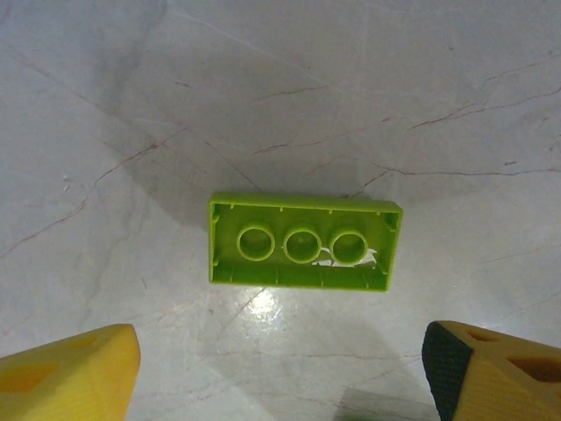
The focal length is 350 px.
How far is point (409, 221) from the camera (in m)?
0.128
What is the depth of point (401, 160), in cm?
12.0
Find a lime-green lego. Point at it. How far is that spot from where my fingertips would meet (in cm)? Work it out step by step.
Where the fingertips would meet: pixel (281, 341), depth ≈ 9.3 cm
Lime-green lego: pixel (269, 240), depth ≈ 12.1 cm
Forward = object depth - fingertip depth = 12.1 - 9.3 = 2.8 cm
Right of the fingertips ≈ -0.4 cm
Down from the fingertips ≈ -2.5 cm
Straight-line distance = √(forward² + right² + down²) = √(2.8² + (-0.4)² + (-2.5)²) = 3.8 cm
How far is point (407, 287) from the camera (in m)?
0.137
